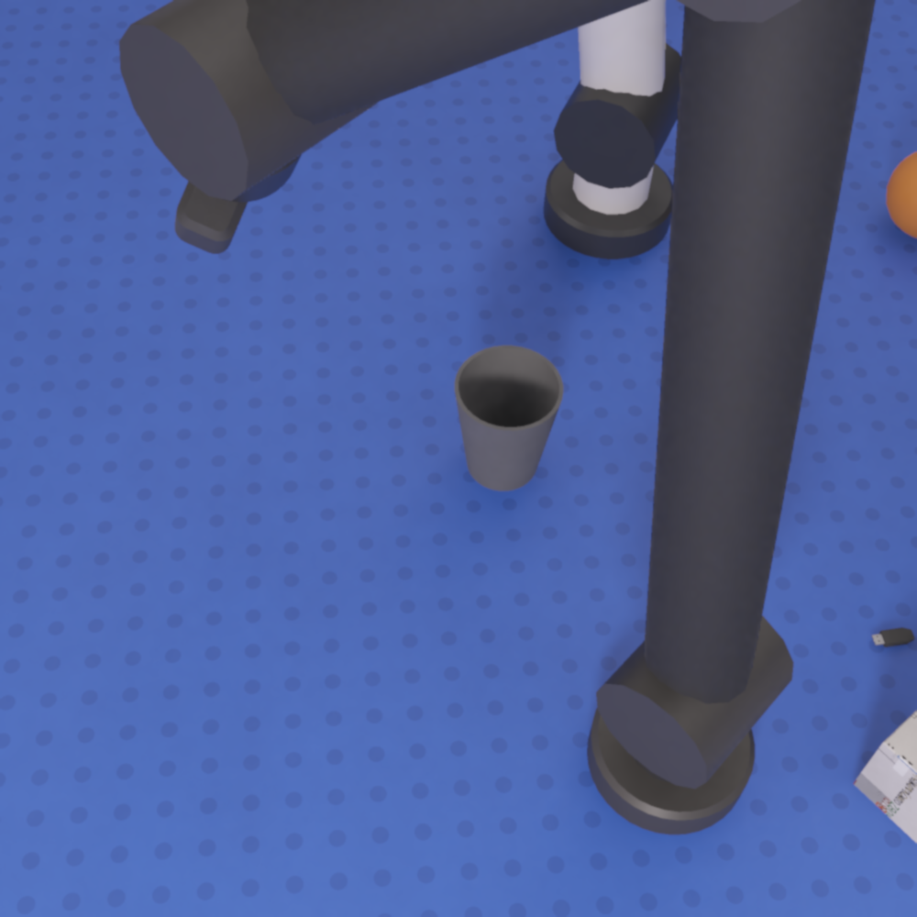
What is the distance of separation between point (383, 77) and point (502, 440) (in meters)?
0.447

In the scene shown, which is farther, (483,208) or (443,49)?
(483,208)

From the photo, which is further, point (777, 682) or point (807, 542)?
point (807, 542)

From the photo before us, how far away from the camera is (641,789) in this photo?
0.822m

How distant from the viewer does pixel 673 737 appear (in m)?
0.740

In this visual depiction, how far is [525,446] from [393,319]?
0.716 feet

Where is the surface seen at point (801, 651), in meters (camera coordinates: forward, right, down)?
(0.921, 0.245, 0.138)

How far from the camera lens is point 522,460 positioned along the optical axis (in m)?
0.956

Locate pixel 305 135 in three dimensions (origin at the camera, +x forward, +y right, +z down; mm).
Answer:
(555, -66, -139)

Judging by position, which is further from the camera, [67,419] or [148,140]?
[148,140]

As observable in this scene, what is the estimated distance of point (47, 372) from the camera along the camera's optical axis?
1.052m

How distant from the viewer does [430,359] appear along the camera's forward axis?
107.1 cm

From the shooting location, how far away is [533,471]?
0.990 m

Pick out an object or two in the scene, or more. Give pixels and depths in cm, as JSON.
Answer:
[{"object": "cup", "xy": [506, 402], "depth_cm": 99.7}]

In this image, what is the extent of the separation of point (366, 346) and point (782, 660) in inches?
18.28

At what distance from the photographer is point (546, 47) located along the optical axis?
4.315ft

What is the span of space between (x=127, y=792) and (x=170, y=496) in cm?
23.5

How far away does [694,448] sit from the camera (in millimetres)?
578
